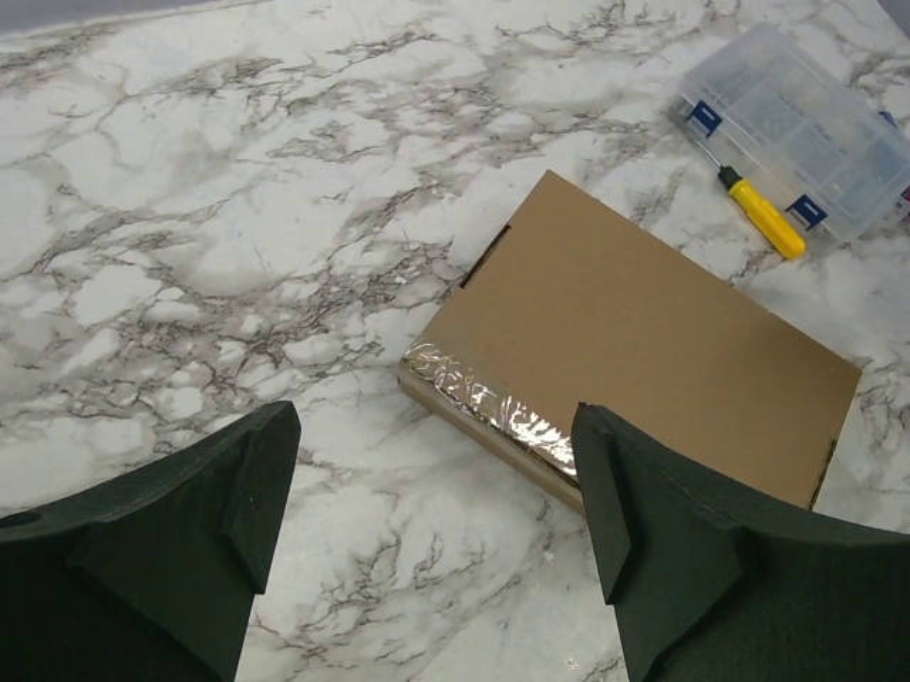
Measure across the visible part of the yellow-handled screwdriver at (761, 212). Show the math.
True size ≈ 14.0 cm
Endpoints: (694, 139), (800, 255)
Apparent size = √((800 − 694)² + (255 − 139)²) = 157 px
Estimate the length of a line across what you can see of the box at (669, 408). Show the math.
True size ≈ 25.8 cm
Endpoints: (465, 277), (813, 501)
Apparent size = √((813 − 465)² + (501 − 277)²) = 414 px
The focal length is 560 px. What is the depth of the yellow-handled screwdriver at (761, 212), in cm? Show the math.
Distance = focal length × true size ÷ apparent size = 560 × 14.0 ÷ 157 = 49.9 cm
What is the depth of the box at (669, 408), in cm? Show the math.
Distance = focal length × true size ÷ apparent size = 560 × 25.8 ÷ 414 = 34.9 cm
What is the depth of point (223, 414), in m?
0.37
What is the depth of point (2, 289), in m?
0.38
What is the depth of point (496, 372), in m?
0.34
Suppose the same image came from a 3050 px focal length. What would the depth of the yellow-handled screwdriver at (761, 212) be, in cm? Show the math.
Distance = focal length × true size ÷ apparent size = 3050 × 14.0 ÷ 157 = 272.0 cm
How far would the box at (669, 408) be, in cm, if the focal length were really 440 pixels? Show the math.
Distance = focal length × true size ÷ apparent size = 440 × 25.8 ÷ 414 = 27.4 cm
